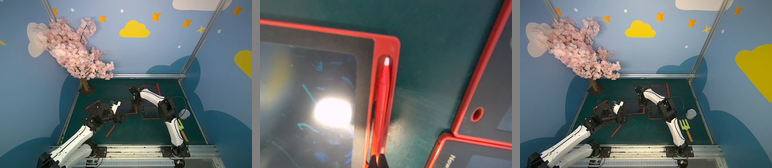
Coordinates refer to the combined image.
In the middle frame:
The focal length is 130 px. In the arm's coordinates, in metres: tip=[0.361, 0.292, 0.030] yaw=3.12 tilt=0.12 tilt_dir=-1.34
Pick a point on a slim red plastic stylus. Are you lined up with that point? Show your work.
Slim red plastic stylus: pixel (382, 101)
Going straight down, the gripper lands at: (381, 150)
Error right in the picture ≈ 0.000 m
Error up in the picture ≈ 0.045 m
Picture right, in the arm's axes = (cos(yaw), sin(yaw)) = (cos(3.12), sin(3.12)) = (-1.000, 0.022)
Picture up, in the arm's axes = (-sin(yaw), cos(yaw)) = (-0.022, -1.000)
Move = error right × picture right + error up × picture up = 0.000 × (-1.000, 0.022) + 0.045 × (-0.022, -1.000) = (-0.001, -0.045) m
New position = tip + move = (0.361, 0.292) + (-0.001, -0.045) = (0.360, 0.247) m
Length of the move = √((-0.001)² + (-0.045)²) = 0.045 m
Lined up (within 0.02 m)? 0.045 ≥ 0.02, so no
